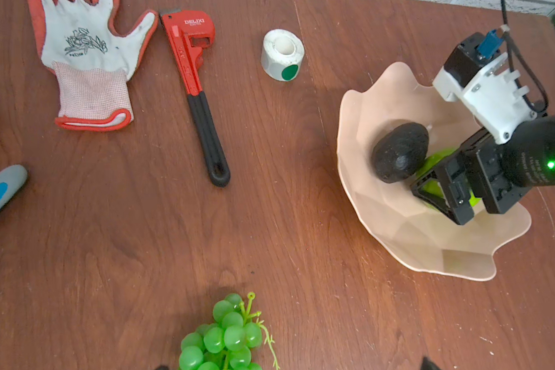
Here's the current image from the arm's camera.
**Question:** Sweeping across the picture rightward, which of the white tape roll or the red-and-white glove gets touched last?
**Answer:** the white tape roll

**Question:** Would a block dropped immediately to the image-left of the white tape roll crowd the space between the white tape roll and the red-and-white glove?
**Answer:** yes

